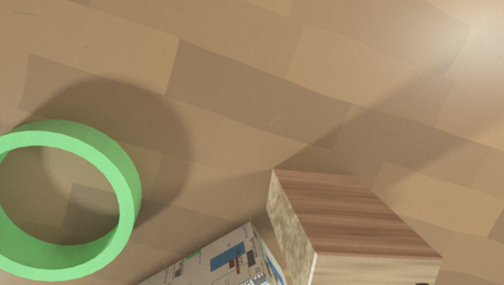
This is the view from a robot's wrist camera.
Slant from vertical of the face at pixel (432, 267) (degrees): 90
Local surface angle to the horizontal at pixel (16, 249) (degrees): 90
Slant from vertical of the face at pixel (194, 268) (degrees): 0
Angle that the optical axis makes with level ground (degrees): 71
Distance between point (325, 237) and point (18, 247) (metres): 0.180
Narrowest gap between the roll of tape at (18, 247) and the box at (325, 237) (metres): 0.081
